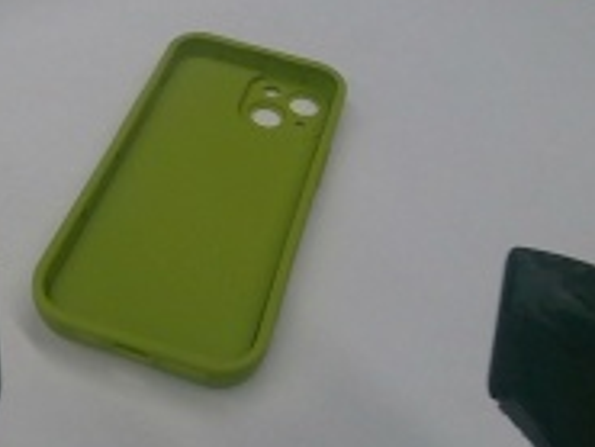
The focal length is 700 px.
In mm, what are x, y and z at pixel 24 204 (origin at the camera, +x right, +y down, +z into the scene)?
(-97, -7, 238)

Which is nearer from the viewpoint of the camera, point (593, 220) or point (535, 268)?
point (535, 268)

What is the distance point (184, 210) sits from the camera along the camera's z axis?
0.807 ft

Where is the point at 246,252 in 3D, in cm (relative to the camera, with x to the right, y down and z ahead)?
(-1.8, 1.0, 23.9)

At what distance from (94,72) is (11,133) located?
4.9cm

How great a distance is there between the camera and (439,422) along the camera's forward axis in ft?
0.713

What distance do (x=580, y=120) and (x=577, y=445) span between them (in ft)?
0.866

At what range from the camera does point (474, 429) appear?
0.218 m

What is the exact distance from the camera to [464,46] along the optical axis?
0.345 metres

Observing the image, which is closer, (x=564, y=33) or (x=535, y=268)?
(x=535, y=268)

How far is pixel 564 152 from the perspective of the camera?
1.014 feet

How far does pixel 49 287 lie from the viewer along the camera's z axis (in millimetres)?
212

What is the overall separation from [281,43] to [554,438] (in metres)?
0.262

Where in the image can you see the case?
[194,204]

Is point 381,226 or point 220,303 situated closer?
point 220,303

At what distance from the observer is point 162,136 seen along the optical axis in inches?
10.49

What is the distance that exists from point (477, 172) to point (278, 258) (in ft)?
0.322

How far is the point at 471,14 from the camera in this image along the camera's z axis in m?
0.365
